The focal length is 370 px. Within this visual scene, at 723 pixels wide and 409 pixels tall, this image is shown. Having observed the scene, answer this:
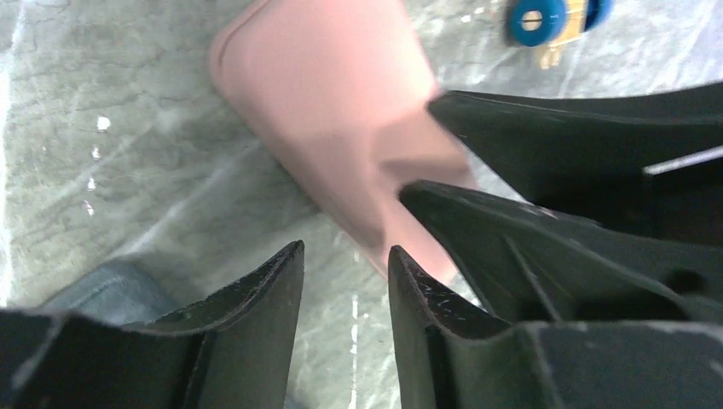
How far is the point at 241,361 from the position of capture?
7.2cm

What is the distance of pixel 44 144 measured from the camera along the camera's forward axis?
0.110 metres

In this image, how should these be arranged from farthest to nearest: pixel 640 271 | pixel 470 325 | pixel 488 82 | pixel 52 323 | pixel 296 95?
pixel 488 82 > pixel 296 95 > pixel 640 271 > pixel 470 325 > pixel 52 323

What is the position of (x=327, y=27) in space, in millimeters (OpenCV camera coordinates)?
(-11, -60, 123)

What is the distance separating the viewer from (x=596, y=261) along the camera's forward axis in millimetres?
106

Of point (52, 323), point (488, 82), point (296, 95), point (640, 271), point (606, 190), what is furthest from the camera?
point (488, 82)

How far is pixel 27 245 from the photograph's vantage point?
0.116 meters

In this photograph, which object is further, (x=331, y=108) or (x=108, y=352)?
(x=331, y=108)

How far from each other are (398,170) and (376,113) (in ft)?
0.086

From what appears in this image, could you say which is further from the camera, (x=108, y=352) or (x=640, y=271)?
(x=640, y=271)

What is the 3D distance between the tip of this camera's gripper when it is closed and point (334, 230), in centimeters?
4.1

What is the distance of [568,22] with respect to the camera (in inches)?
8.22

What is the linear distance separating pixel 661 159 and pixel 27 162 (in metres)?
0.216

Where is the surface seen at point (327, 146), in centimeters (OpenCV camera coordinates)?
(-1.2, -2.2, 13.9)

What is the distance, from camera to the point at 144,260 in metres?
0.139

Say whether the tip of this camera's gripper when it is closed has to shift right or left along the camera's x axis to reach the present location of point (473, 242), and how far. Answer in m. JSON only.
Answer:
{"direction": "right", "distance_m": 0.045}

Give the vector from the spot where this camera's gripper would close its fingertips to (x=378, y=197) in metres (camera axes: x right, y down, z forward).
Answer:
(0.014, -0.021, 0.003)

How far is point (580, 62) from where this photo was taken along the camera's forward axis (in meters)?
0.275

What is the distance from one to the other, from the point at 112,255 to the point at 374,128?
0.107 metres

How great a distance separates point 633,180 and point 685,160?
0.063ft

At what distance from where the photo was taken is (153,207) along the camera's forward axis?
0.441 ft

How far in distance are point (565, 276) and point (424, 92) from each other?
87 mm

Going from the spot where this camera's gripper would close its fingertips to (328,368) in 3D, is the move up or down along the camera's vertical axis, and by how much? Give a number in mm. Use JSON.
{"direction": "down", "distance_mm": 81}

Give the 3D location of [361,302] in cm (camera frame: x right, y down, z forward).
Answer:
(0.1, 5.8, 22.1)

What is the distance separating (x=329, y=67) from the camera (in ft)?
0.420

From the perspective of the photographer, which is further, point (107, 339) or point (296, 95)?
point (296, 95)
